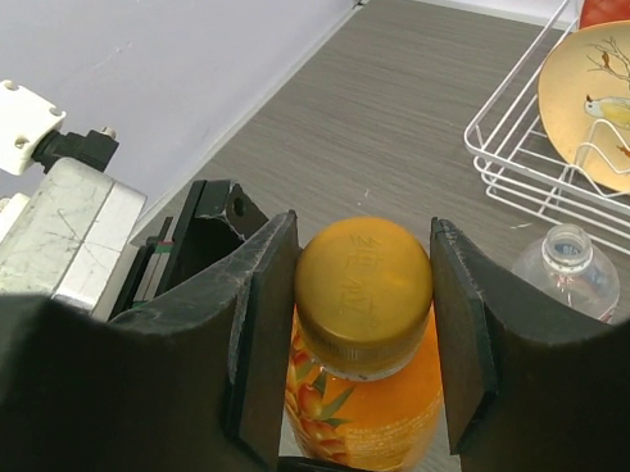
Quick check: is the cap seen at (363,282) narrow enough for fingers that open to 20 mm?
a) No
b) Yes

a)

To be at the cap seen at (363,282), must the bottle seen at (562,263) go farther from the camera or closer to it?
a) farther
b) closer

b)

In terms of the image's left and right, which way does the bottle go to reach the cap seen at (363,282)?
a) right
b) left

b)

